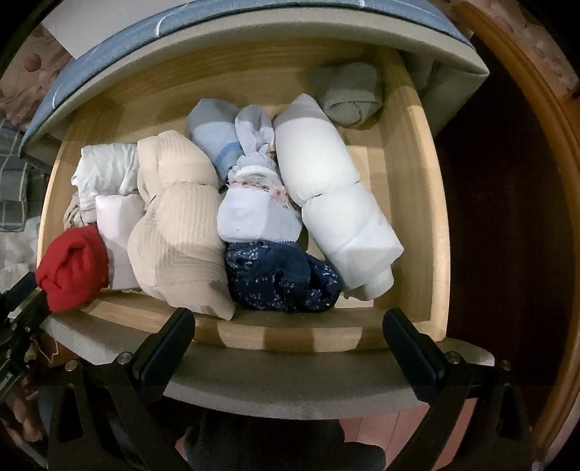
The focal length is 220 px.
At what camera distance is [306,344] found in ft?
0.384

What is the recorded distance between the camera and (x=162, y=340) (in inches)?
2.97

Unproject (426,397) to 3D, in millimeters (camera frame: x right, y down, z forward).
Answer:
(49, 55, 56)

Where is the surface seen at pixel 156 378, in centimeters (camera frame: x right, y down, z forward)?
(-5.0, 5.0, 6.2)

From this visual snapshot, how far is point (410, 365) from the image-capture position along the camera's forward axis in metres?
0.072

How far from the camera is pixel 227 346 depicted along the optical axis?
0.388 feet

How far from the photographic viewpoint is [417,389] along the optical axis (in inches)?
2.48

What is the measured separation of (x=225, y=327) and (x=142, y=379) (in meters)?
0.066

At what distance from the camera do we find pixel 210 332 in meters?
0.119

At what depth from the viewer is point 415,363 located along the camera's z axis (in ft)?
0.224

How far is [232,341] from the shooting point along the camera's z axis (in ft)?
0.388

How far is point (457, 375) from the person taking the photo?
0.162 feet

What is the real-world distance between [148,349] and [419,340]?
0.108 metres

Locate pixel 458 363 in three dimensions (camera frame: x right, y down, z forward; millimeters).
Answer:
(61, 43, 55)
